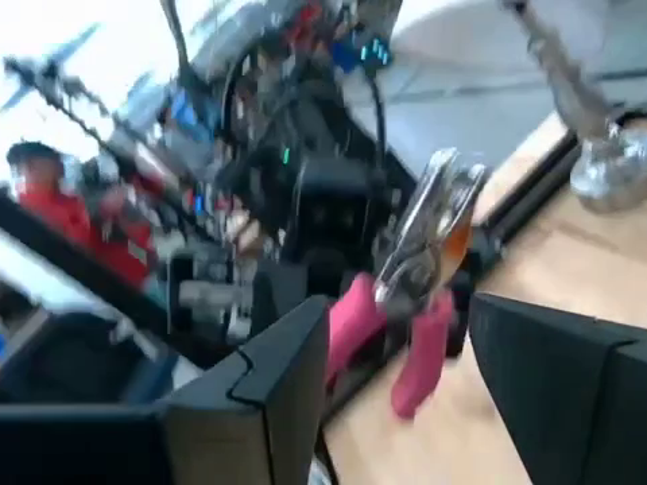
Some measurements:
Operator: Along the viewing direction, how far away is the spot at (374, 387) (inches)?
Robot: 26.2 inches.
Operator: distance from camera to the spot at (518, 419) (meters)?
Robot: 0.082 meters.
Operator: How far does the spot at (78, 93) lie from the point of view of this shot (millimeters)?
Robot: 2327 millimeters.
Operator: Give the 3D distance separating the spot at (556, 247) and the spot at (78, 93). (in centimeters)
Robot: 245.9 centimeters.
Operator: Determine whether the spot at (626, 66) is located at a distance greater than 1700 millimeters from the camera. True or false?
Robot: True.
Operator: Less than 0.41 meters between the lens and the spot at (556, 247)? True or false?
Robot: False.
